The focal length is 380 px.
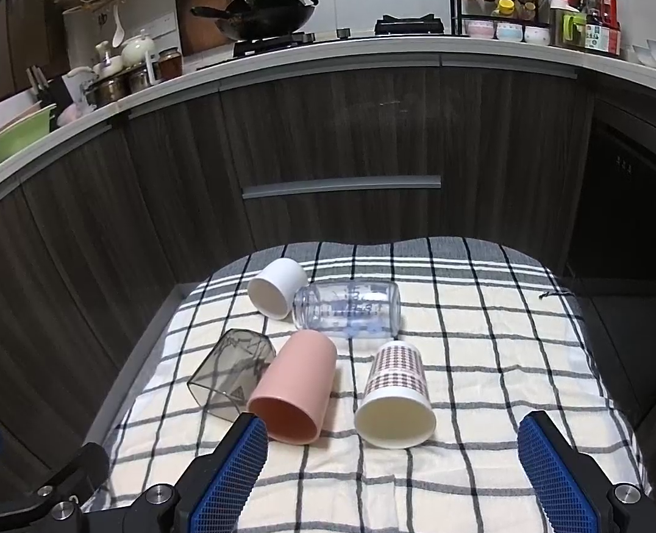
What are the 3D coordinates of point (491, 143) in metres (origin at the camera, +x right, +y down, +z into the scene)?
(0.423, -0.344, 0.906)

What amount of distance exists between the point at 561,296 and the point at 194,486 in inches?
20.83

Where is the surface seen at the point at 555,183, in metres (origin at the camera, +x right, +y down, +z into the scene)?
(0.632, -0.258, 0.912)

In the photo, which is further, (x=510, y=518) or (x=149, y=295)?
(x=149, y=295)

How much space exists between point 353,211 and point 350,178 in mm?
106

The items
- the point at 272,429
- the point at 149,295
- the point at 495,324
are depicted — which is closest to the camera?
the point at 272,429

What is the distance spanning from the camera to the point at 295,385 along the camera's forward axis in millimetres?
332

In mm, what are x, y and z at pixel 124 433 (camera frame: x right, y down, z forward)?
(-264, 193, 387)

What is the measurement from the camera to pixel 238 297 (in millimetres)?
578

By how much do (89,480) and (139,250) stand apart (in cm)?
123.0

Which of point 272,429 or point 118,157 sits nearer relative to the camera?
point 272,429

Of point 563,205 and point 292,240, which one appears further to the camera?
point 292,240

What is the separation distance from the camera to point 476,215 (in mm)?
1036

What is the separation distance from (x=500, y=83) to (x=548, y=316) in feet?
2.213

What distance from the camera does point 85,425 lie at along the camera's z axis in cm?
86.4

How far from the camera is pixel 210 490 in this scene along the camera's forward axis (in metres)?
0.077

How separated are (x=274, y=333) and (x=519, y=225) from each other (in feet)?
2.794

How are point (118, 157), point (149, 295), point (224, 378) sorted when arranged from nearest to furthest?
1. point (224, 378)
2. point (118, 157)
3. point (149, 295)

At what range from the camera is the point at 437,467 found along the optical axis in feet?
0.981

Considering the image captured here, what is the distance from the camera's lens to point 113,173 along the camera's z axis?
105.0 cm

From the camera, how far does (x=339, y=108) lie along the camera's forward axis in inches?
37.16

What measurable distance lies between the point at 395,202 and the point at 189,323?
2.344ft

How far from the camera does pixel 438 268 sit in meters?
0.558
